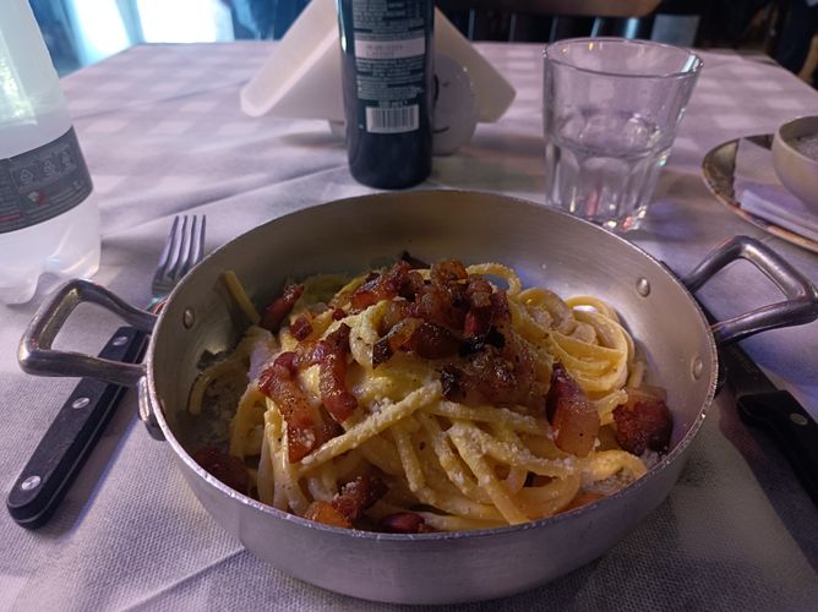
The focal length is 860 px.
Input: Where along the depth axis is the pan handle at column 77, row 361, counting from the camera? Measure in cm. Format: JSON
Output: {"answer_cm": 26.8}
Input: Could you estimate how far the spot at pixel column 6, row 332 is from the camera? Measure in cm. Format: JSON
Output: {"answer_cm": 36.3}
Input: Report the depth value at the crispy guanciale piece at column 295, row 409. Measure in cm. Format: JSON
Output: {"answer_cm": 28.7}
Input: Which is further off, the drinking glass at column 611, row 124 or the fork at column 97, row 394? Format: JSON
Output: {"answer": "drinking glass"}
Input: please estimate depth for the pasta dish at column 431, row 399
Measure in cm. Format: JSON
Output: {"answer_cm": 28.5}
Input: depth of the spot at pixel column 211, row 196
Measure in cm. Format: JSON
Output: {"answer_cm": 47.3}
